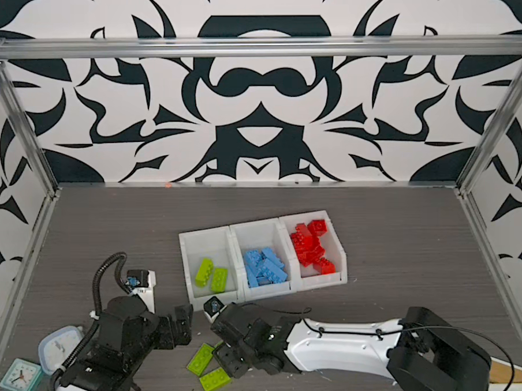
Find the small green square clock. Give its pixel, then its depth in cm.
(23, 376), 87.2 cm
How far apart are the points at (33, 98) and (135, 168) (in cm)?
30.7
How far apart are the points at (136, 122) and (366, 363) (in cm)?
84.3
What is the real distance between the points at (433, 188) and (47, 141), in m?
1.09
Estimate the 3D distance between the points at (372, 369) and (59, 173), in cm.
104.2
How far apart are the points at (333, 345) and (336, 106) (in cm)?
70.8
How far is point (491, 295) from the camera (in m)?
1.05
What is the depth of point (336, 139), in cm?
118.1
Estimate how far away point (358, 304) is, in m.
1.04
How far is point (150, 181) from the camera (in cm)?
127.7
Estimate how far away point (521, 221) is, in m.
1.04
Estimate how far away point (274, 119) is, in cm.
113.3
